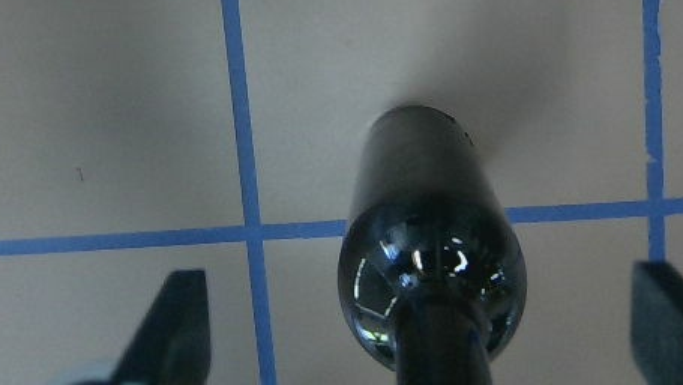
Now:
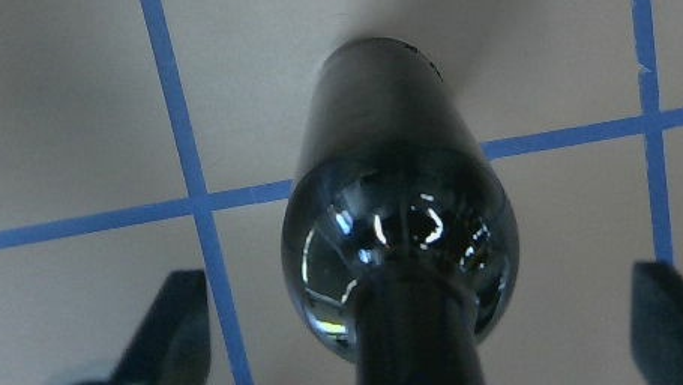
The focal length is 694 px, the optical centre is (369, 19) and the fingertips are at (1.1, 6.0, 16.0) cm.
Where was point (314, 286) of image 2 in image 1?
[363, 302]
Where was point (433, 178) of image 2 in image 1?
[463, 226]
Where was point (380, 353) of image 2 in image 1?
[415, 357]
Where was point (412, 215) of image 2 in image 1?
[444, 253]
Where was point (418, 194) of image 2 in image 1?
[450, 237]
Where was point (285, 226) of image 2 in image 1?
[343, 253]
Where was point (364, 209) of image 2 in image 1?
[407, 244]
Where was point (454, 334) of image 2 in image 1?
[471, 349]
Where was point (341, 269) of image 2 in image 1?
[386, 289]
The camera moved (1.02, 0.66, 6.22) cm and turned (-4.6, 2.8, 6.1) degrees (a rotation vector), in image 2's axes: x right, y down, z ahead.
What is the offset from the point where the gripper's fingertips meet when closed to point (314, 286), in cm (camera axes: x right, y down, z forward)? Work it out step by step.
Same point in image 1: (363, 302)
Lens distortion: small
Without the rotation = (363, 302) rotated by (4.6, -2.8, -6.1) degrees = (356, 240)
Parallax in y = 240 − 286 = -46 px
Pixels from centre = 240 − 19 = 221 px
Depth = (focal length × move down − pixels from centre × move ahead) ÷ parallax = (694 × 0.66 − 221 × 6.22) ÷ (-46) = (458.04 − 1374.62) ÷ (-46) = -916.58 ÷ (-46) = 19.9 cm
Right of the camera = (x − centre x) × depth ÷ focal length = (314 − 369) × 19.9 ÷ 694 = -1.6 cm
Down from the camera = (y − centre y) × depth ÷ focal length = (286 − 19) × 19.9 ÷ 694 = 7.7 cm
From the fingertips = (right, down, depth) − fingertips = (-1.6, 7.7, 19.9) − (1.1, 6.0, 16.0) = (-2.7, 1.7, 3.9) cm
Would the fingertips close on that exact spot? no
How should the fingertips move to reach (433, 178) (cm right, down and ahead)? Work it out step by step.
Same point in image 1: (463, 226)
Lens distortion: small
Without the rotation = (463, 226) rotated by (4.6, -2.8, -6.1) degrees = (445, 157)
Parallax in y = 157 − 178 = -21 px
Pixels from centre = 157 − 19 = 138 px
Depth = (focal length × move down − pixels from centre × move ahead) ÷ parallax = (694 × 0.66 − 138 × 6.22) ÷ (-21) = (458.04 − 858.36) ÷ (-21) = -400.32 ÷ (-21) = 19.1 cm
Right of the camera = (x − centre x) × depth ÷ focal length = (433 − 369) × 19.1 ÷ 694 = 1.8 cm
Down from the camera = (y − centre y) × depth ÷ focal length = (178 − 19) × 19.1 ÷ 694 = 4.4 cm
From the fingertips = (right, down, depth) − fingertips = (1.8, 4.4, 19.1) − (1.1, 6.0, 16.0) = (0.7, -1.6, 3.1) cm
Would the fingertips close on that exact spot? no
